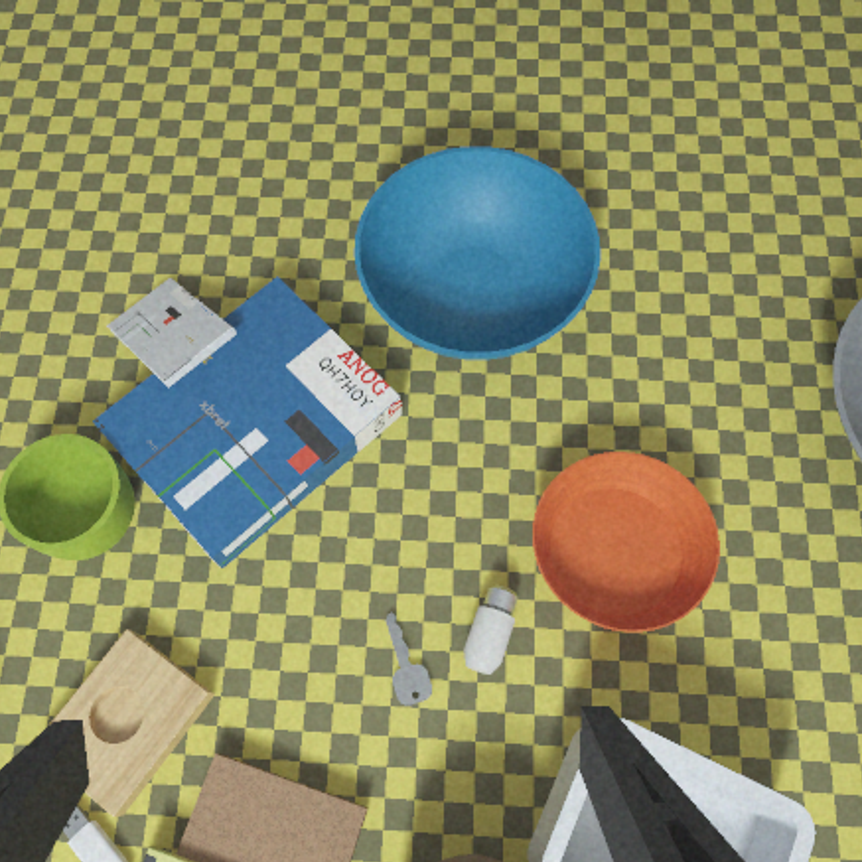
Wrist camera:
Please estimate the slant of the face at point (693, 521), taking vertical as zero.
26°
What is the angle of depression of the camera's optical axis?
68°
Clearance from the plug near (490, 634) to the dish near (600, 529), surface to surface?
18 millimetres
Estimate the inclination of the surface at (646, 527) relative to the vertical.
90°
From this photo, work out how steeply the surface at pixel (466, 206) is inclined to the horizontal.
46°
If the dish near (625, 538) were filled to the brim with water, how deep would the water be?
25 millimetres
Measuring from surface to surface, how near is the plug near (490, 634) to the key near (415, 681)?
21 millimetres
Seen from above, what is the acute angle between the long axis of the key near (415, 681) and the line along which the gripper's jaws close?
74°
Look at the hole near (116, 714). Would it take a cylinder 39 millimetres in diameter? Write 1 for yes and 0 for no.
0
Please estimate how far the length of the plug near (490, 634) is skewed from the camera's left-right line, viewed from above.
71°
